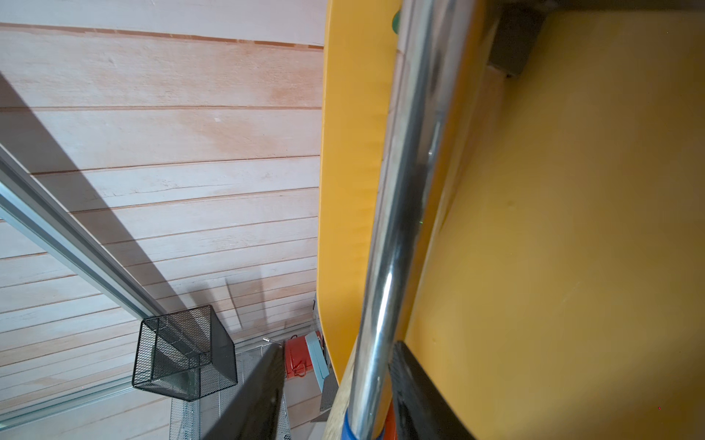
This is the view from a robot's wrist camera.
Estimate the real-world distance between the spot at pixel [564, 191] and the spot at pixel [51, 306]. 757 mm.
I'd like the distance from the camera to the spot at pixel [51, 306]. 466 mm.
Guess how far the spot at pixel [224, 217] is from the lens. 425 mm.
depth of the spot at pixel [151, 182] 337 mm.
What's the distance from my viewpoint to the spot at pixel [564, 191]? 108 mm.
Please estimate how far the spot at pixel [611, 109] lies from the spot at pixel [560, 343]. 99 mm.
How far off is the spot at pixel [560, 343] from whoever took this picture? 119 mm.
